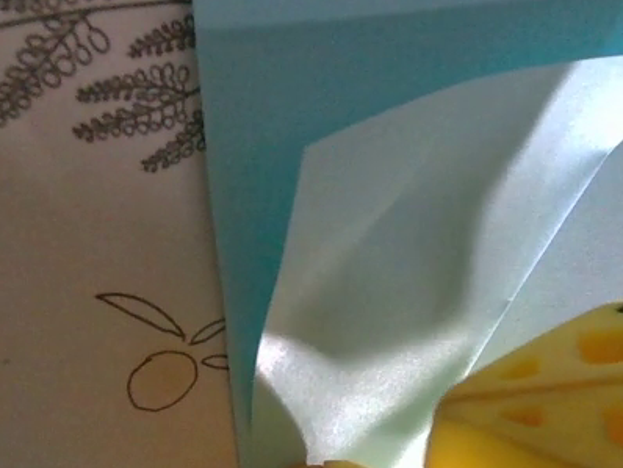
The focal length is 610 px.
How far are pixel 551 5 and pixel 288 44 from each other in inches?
1.80

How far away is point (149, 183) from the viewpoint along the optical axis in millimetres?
63

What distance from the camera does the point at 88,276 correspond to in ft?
0.203

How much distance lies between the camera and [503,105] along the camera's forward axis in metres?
0.088

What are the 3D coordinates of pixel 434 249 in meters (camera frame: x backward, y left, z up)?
(-0.089, -0.018, -0.002)

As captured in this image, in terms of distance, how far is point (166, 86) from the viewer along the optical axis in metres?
0.061

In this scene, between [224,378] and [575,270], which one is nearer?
[224,378]

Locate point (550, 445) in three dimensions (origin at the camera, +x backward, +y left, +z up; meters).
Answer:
(-0.072, -0.029, -0.025)

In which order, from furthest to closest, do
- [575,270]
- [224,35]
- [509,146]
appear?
[575,270] → [509,146] → [224,35]

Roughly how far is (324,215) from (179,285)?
20 mm

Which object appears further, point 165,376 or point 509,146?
point 509,146

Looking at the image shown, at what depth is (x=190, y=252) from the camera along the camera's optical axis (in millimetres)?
68

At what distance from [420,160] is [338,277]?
0.019 metres

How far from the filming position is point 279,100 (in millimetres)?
69

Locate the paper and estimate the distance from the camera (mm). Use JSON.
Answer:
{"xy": [432, 83], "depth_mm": 81}

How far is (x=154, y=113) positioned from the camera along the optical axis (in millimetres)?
61

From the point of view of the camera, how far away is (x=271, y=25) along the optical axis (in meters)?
0.066

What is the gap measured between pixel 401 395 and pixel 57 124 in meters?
0.064
